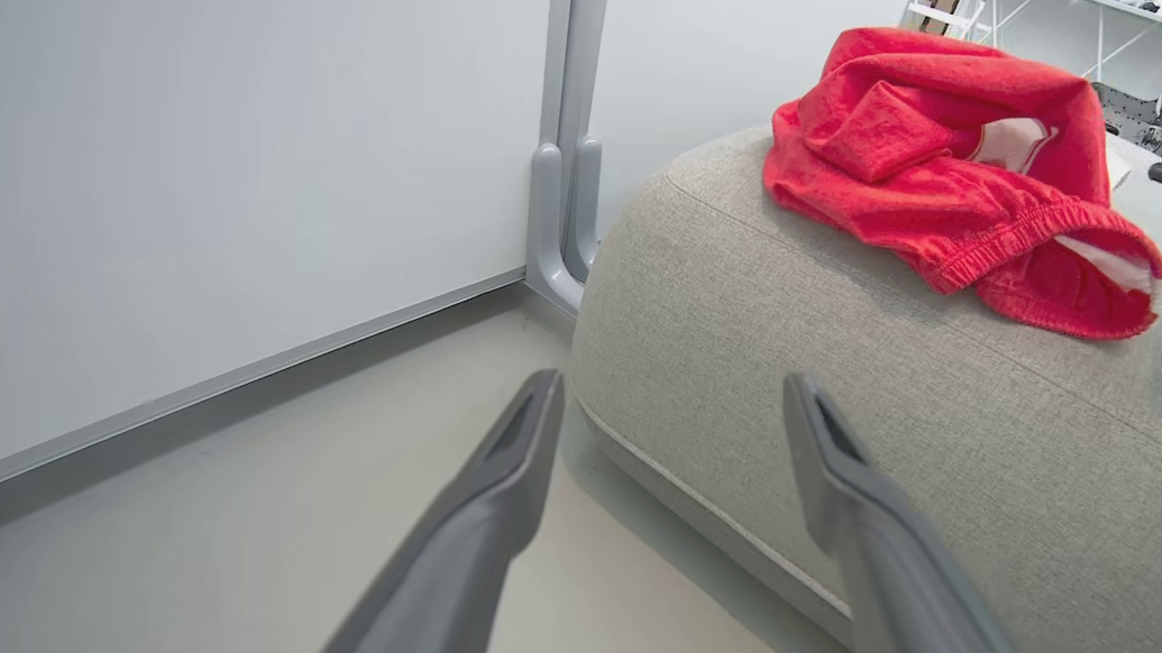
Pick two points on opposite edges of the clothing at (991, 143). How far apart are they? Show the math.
Real span ≈ 12.8 cm
Edge pixels: (938, 290), (1021, 60)
Span in the image = √((1021 − 938)² + (290 − 60)²) = 245 px
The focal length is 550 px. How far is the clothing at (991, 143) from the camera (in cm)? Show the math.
Distance = focal length × real span / span in the image = 550 × 12.8 / 245 = 28.7 cm
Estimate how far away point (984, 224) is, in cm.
28.5
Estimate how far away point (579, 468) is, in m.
0.574
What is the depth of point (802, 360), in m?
0.338
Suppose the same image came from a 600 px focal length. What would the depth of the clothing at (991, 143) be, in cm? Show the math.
Distance = focal length × real span / span in the image = 600 × 12.8 / 245 = 31.3 cm
